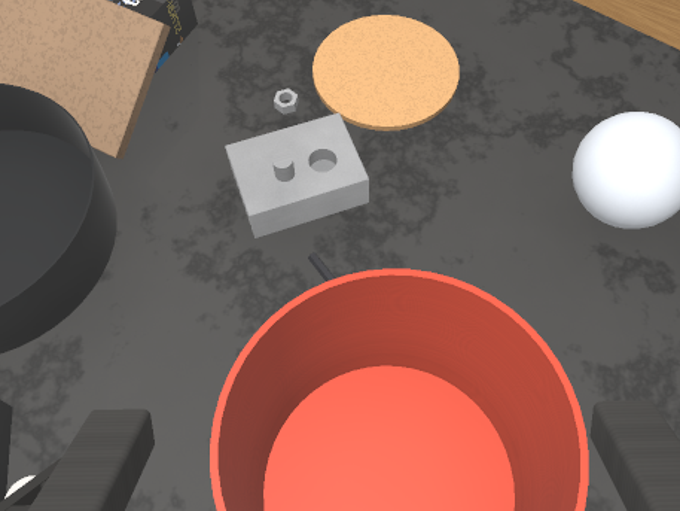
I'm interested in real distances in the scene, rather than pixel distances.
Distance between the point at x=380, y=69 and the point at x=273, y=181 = 11.4 centimetres
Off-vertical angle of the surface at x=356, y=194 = 0 deg
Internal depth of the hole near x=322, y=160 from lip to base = 1.0 centimetres
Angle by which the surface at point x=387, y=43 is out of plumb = 90 deg
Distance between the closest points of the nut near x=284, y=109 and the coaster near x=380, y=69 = 1.3 centimetres
